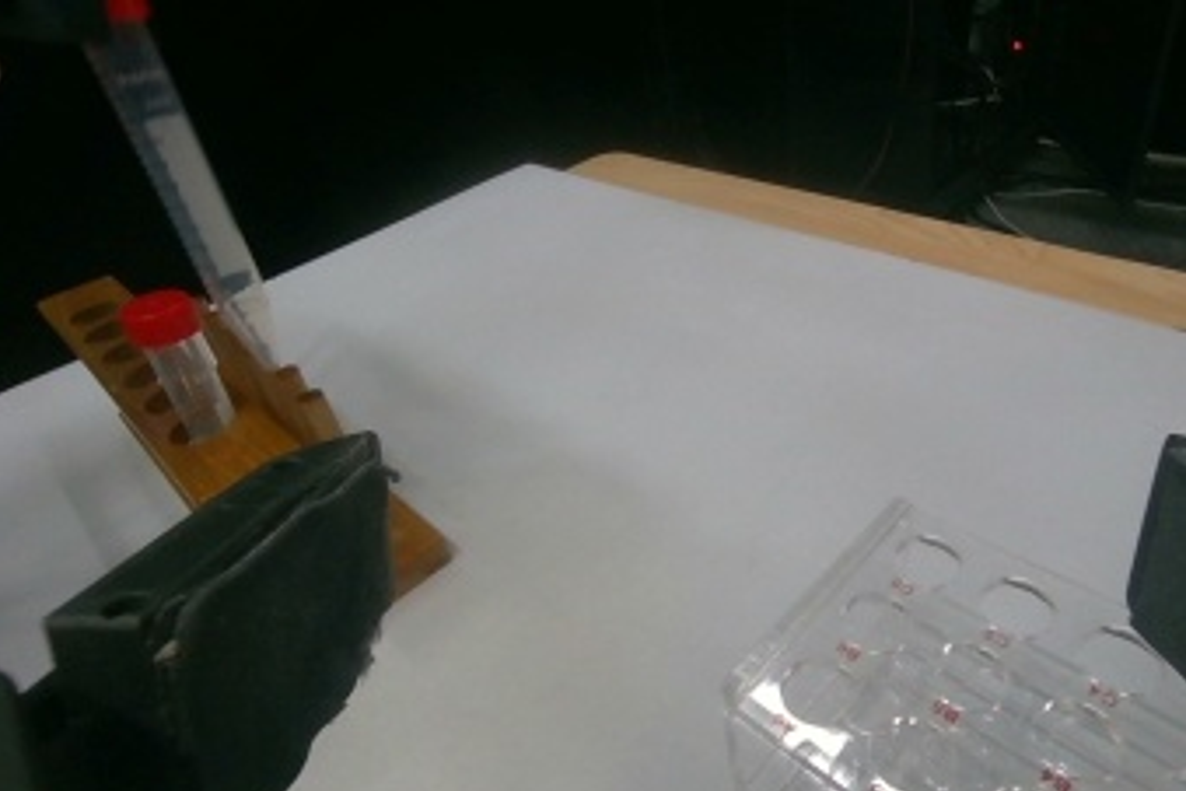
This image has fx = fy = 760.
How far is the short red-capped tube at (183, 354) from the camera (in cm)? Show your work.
Physical size ≈ 4.9 cm
Opposite edges: (147, 294), (226, 423)
Size in pixels = √((226 - 147)² + (423 - 294)²) = 151 px
Distance from the camera = focal length · physical size / size in pixels = 760 · 4.9 / 151 = 24.7 cm
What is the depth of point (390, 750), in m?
0.255
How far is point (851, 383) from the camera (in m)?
0.380
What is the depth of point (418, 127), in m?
1.178
